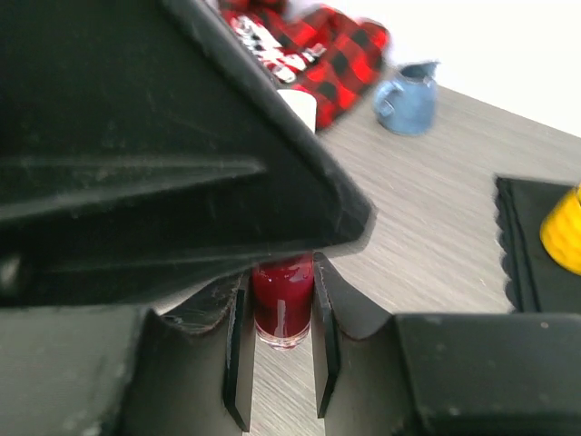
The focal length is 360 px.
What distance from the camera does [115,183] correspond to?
0.062 m

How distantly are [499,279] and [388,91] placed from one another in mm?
297

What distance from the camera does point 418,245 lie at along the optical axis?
453 millimetres

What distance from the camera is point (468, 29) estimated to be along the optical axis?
23.04 inches

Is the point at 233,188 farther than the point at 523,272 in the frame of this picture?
No

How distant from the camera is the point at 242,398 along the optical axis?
93mm

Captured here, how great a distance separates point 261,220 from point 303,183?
0.011m

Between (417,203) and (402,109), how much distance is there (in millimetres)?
153

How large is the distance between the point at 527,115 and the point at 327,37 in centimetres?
37.3

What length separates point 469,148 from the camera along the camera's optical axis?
54.7 cm

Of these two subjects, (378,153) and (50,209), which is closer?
(50,209)

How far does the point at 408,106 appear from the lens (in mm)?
534

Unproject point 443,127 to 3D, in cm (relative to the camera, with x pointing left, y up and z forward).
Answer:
(-24.6, 14.6, 57.5)

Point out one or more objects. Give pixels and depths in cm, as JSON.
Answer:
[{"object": "small red polish bottle", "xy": [283, 291], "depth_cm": 10.6}]

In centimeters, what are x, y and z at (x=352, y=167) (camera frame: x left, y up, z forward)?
(-9.1, 7.5, 53.5)

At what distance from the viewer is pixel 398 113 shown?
0.546m

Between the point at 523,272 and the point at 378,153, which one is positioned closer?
the point at 523,272

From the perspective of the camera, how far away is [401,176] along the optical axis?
52.0 centimetres
